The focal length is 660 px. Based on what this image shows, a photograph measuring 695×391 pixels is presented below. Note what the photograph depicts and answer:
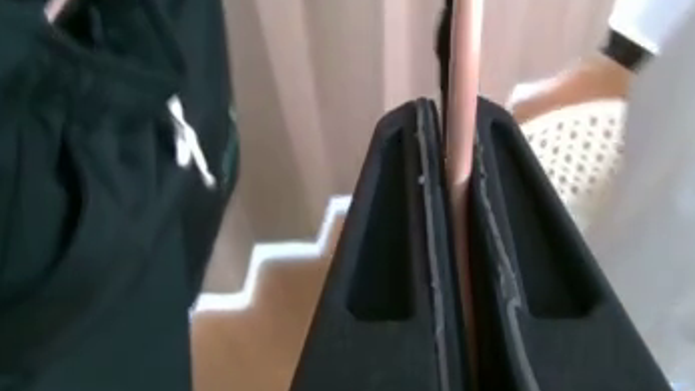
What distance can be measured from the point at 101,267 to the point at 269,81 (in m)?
0.705

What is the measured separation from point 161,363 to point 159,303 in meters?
0.047

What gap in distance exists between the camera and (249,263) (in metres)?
1.355

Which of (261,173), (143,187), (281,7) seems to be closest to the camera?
(143,187)

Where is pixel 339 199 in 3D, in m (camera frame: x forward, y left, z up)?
(1.408, 0.015, -0.006)

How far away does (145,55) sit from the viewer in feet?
1.364

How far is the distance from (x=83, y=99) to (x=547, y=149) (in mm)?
1058

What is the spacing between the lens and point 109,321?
44.2 cm

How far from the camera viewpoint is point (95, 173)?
0.353 m

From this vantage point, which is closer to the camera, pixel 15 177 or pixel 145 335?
pixel 15 177

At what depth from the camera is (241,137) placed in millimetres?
1125

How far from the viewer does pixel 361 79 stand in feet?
3.939

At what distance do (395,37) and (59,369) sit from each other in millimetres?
917

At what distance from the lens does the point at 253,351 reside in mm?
1285

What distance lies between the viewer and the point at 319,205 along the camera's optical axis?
1325mm

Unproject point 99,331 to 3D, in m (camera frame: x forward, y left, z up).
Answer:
(0.429, 0.155, -0.085)

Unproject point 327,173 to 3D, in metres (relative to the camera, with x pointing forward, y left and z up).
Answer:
(1.346, 0.039, 0.047)

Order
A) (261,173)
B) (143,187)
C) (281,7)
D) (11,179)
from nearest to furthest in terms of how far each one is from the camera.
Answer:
(11,179) → (143,187) → (281,7) → (261,173)

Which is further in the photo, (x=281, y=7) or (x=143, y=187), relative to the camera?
(x=281, y=7)

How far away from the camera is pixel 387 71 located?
1.222 m

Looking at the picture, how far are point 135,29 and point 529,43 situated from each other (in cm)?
121.3

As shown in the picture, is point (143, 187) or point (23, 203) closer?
point (23, 203)

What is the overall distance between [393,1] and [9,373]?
36.16 inches
